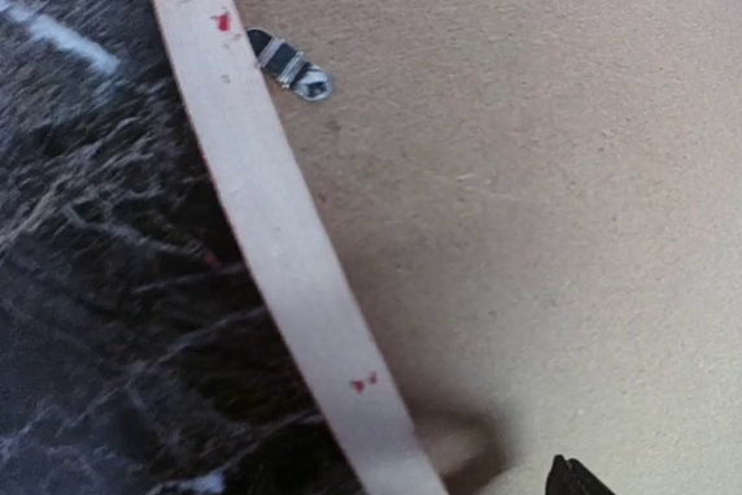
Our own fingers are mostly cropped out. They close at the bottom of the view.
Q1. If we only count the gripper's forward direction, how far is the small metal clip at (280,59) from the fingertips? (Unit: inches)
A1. About 1.8 in along the axis.

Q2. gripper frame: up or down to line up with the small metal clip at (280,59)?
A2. It's up.

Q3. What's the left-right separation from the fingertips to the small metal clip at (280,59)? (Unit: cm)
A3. Approximately 3.3 cm to the left.

